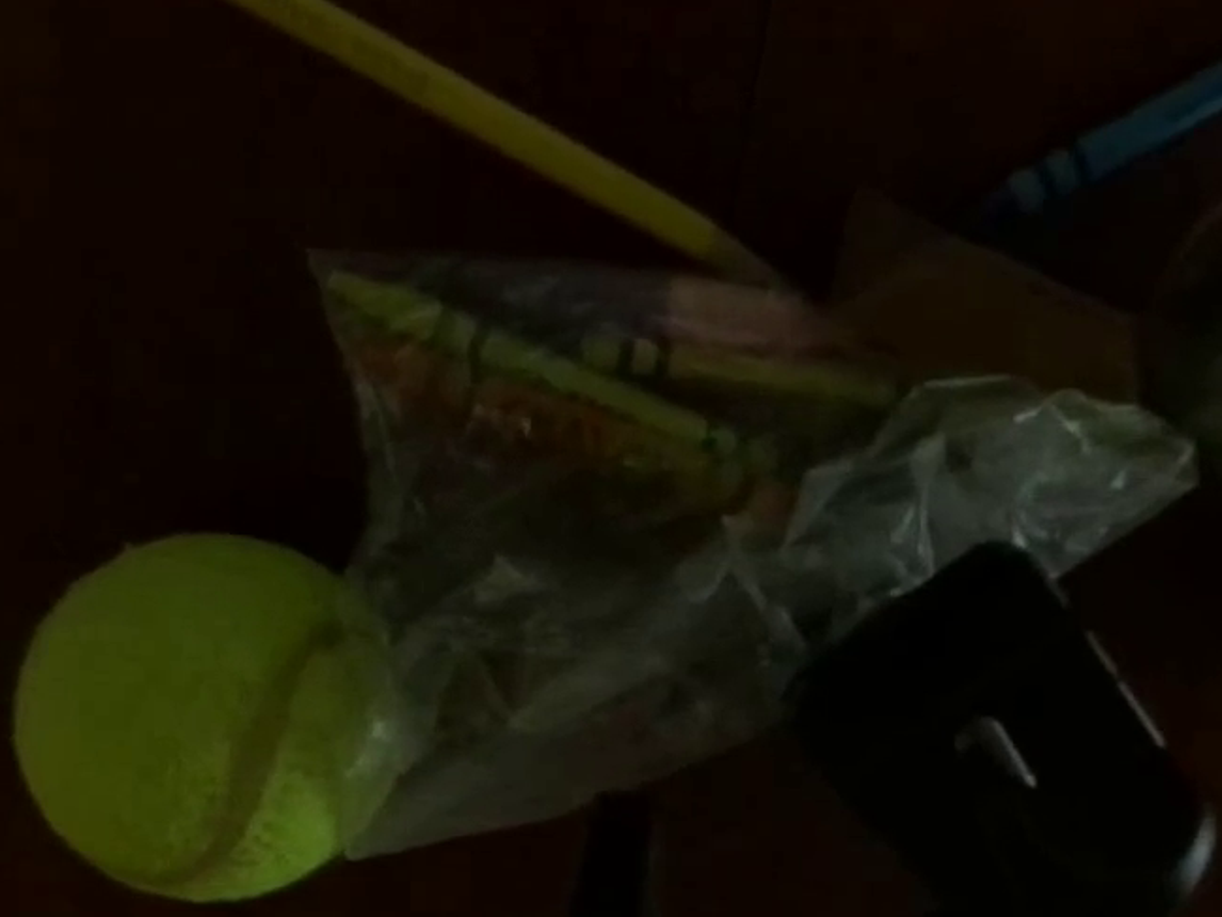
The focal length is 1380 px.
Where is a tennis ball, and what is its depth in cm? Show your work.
Location: (202, 690)
Edges: (13, 736), (391, 700)
Span in pixels = √((391 - 13)² + (736 - 700)²) = 380 px
Physical span ≈ 6.0 cm
Depth = focal length · physical span / span in pixels = 1380 · 6.0 / 380 = 21.8 cm
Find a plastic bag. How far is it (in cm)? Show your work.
Location: (671, 482)
Edges: (358, 555), (1159, 508)
Span in pixels = √((1159 - 358)² + (555 - 508)²) = 802 px
Physical span ≈ 12.9 cm
Depth = focal length · physical span / span in pixels = 1380 · 12.9 / 802 = 22.2 cm
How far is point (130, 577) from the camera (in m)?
0.220
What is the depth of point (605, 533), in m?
0.221
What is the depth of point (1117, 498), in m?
0.216
